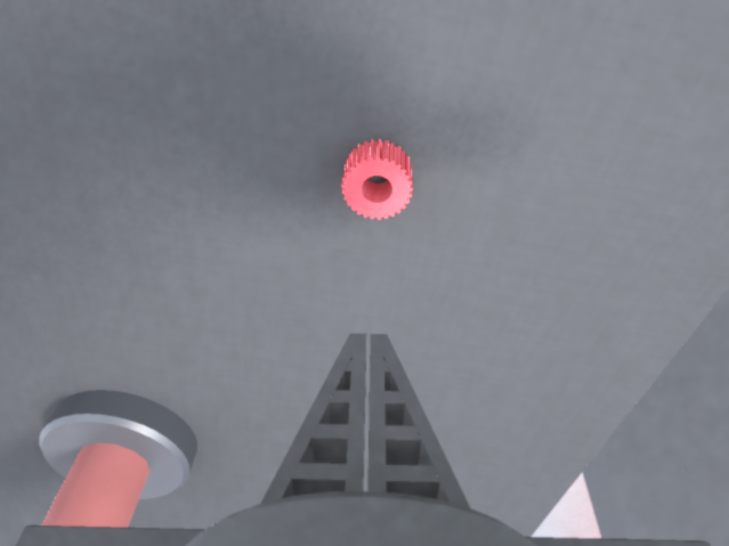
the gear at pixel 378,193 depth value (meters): 0.213
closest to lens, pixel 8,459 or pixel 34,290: pixel 34,290
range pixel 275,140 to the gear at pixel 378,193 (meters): 0.045
